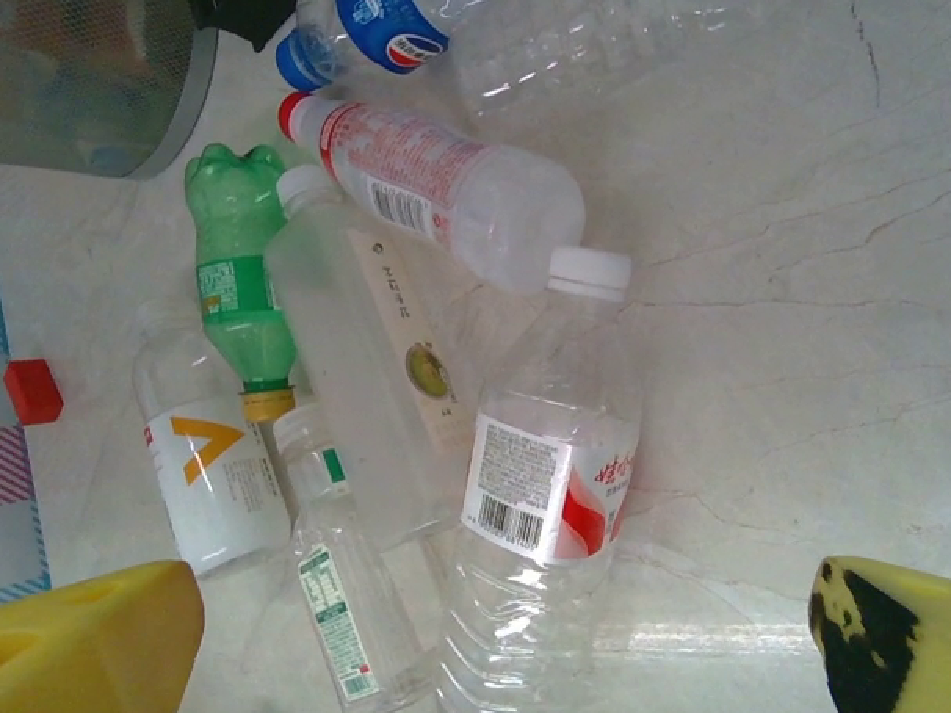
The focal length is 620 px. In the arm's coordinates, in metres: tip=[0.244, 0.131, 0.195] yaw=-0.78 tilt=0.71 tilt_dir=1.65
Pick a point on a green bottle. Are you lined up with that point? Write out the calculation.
Green bottle: pixel (235, 279)
Going straight down, the gripper lands at: (753, 436)
Gap right in the picture ≈ -0.257 m
Gap up in the picture ≈ 0.076 m
Picture right, in the arm's axes = (cos(yaw), sin(yaw)) = (cos(-0.78), sin(-0.78)) = (0.711, -0.703)
Picture up, in the arm's axes = (-sin(yaw), cos(yaw)) = (0.703, 0.711)
Move = gap right · picture right + gap up · picture up = -0.257 · (0.711, -0.703) + 0.076 · (0.703, 0.711) = (-0.129, 0.235) m
Goal = tip + move = (0.244, 0.131) + (-0.129, 0.235) = (0.115, 0.366) m
Distance to move = √((-0.129)² + 0.235²) = 0.268 m
Lined up (within 0.02 m)? 0.268 ≥ 0.02, so no
